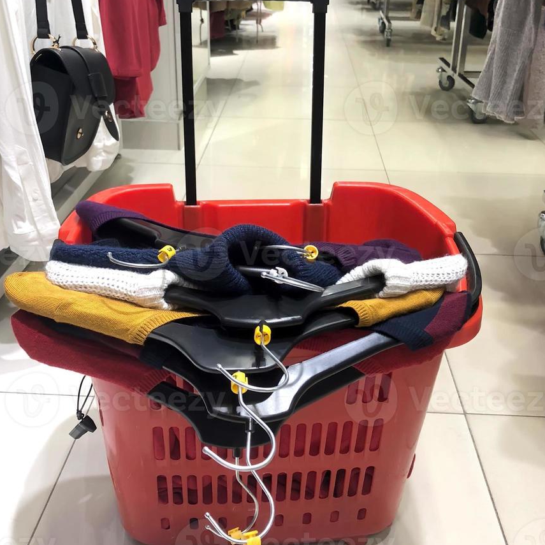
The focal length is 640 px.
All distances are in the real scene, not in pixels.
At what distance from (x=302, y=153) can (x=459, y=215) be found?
0.67 m

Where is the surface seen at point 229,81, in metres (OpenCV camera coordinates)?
(-0.21, -0.94, 3.13)

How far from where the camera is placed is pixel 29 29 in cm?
118

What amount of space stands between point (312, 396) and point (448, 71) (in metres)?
2.68

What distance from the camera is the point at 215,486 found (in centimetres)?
71

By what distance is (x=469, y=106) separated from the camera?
2.55 metres

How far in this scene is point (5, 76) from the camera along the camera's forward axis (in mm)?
990

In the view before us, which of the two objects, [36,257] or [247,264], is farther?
[36,257]

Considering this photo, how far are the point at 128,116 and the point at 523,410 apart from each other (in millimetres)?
1166

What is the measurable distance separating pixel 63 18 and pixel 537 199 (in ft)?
4.50

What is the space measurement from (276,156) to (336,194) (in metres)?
1.30

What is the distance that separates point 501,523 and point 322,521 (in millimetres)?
267

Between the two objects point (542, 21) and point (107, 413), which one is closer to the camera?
point (107, 413)

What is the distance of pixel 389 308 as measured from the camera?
23.3 inches

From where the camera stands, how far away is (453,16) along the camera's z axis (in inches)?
132

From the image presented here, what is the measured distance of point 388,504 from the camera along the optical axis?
778 mm

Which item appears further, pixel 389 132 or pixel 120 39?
pixel 389 132

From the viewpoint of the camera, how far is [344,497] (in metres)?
0.75

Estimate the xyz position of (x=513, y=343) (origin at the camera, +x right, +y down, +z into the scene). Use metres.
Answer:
(0.47, 0.14, 1.24)

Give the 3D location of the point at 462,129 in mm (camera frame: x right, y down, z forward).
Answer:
(738, -555, 2489)

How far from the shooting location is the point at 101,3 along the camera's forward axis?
145cm

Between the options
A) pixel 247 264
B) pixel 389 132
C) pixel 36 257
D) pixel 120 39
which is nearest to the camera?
pixel 247 264

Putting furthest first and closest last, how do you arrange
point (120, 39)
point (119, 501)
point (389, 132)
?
point (389, 132)
point (120, 39)
point (119, 501)
